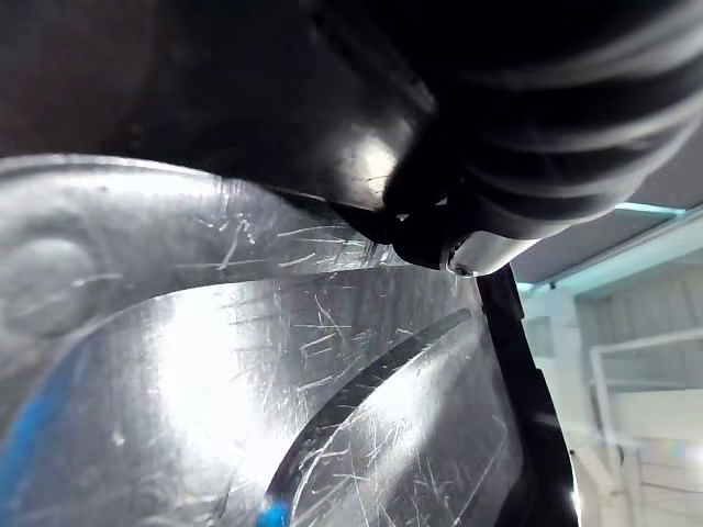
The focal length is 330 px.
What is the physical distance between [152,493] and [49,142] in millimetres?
74

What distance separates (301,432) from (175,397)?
0.117 ft

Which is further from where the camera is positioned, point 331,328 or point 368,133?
point 331,328

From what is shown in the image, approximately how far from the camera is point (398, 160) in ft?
0.279

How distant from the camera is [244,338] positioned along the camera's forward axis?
0.091 metres

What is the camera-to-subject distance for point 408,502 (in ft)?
0.384

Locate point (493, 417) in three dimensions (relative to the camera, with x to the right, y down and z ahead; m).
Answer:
(0.069, 0.074, 0.170)

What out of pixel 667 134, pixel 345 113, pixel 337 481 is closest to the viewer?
pixel 667 134

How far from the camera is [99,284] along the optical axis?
72 mm

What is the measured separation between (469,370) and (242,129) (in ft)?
0.475

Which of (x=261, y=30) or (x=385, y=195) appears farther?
(x=385, y=195)

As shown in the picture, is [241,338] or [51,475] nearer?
[51,475]

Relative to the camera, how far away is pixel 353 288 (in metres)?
0.117

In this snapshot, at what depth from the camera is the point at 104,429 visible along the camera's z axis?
0.221 feet

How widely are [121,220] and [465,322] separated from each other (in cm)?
14.9

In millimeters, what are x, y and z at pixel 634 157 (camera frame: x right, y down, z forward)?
(42, -18, 51)

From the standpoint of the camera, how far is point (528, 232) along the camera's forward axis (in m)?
0.073

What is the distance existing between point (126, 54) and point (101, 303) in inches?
1.96

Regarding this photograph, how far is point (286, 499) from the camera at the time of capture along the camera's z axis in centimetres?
8.9

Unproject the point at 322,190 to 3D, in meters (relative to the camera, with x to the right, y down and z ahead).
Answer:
(-0.010, -0.023, 0.092)

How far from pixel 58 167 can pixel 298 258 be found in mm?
57

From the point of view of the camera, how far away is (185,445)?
0.076 meters

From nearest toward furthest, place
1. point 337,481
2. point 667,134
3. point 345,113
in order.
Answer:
point 667,134, point 345,113, point 337,481
